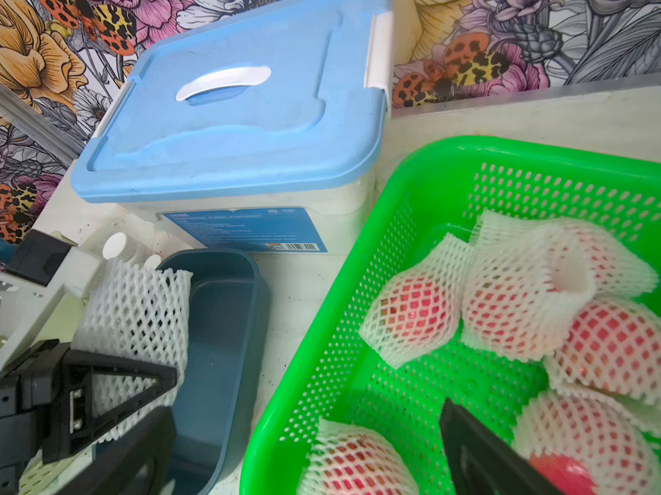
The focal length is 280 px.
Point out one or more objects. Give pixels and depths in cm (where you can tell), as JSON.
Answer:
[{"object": "bin", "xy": [252, 342], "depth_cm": 28.6}, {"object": "empty net", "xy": [137, 317]}]

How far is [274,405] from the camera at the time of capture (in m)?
0.21

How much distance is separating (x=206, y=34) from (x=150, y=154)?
180mm

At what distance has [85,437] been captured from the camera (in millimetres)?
180

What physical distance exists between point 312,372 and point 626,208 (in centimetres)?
28.9

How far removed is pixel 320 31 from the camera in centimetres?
28.1

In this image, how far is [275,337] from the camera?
33.6cm

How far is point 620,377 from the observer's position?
19.8 centimetres

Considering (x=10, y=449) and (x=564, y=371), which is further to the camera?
(x=564, y=371)

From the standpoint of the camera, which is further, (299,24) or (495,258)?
(299,24)

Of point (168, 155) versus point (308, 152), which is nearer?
point (308, 152)

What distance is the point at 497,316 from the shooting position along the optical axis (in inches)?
8.68

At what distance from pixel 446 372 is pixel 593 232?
0.17 metres

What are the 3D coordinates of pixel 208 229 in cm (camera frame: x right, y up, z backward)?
(-16.0, 2.2, -34.8)

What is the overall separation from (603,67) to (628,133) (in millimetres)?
114

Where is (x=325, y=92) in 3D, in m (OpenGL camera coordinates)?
(-0.005, 0.122, -0.239)

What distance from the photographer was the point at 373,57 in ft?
0.79

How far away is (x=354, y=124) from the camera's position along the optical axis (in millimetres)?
209
